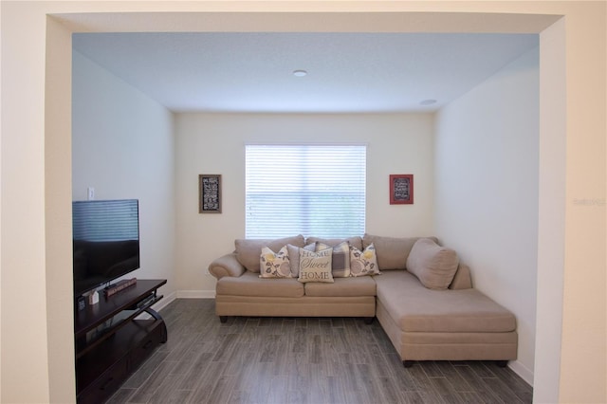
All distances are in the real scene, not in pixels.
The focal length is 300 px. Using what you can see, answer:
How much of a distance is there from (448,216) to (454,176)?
53 cm

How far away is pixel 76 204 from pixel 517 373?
366 centimetres

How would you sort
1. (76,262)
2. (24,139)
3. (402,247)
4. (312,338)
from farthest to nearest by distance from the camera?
(402,247), (312,338), (76,262), (24,139)

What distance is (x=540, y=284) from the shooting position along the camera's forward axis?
1.35 meters

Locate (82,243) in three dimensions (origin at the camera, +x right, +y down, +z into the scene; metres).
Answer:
(-1.61, 0.30, 2.16)

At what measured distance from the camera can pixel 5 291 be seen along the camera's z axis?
4.02ft

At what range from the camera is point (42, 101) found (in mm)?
1199

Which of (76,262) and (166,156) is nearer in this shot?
(76,262)

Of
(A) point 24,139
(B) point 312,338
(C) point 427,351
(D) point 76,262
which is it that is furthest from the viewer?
(B) point 312,338

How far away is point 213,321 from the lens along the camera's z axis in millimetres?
3510

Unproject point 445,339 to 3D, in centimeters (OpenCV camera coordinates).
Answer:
(119, 115, 248)

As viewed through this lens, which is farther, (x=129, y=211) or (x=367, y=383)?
(x=129, y=211)

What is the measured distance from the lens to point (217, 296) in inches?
135

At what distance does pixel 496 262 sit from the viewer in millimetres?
2762

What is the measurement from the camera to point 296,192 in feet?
14.2

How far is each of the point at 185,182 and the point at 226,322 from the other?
6.77ft

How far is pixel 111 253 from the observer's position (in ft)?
8.11

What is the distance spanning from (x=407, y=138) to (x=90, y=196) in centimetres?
387

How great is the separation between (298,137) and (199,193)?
1.65 m

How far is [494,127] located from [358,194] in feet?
6.35

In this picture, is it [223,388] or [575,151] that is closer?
[575,151]

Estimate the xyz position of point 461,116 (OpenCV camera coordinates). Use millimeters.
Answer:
(1833, -996, 3430)

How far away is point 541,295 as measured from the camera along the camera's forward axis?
4.44 feet
